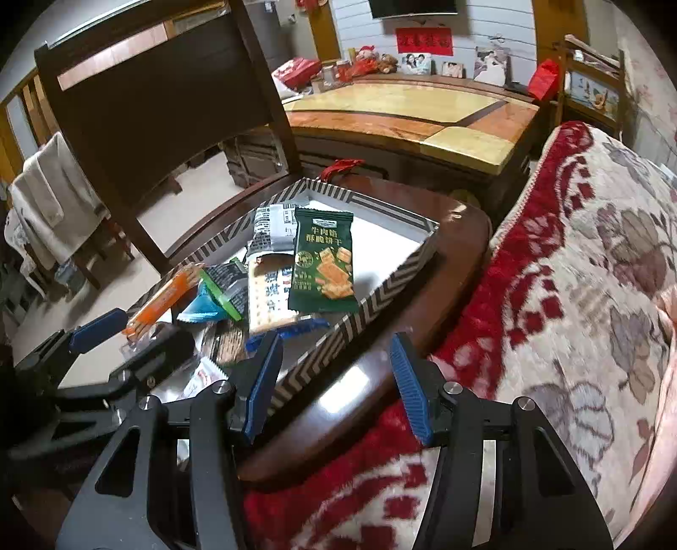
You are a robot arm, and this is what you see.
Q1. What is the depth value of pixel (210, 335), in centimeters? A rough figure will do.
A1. 22 cm.

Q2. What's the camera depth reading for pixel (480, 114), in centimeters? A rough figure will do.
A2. 55 cm.

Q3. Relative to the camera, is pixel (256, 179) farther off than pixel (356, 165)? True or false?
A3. True.

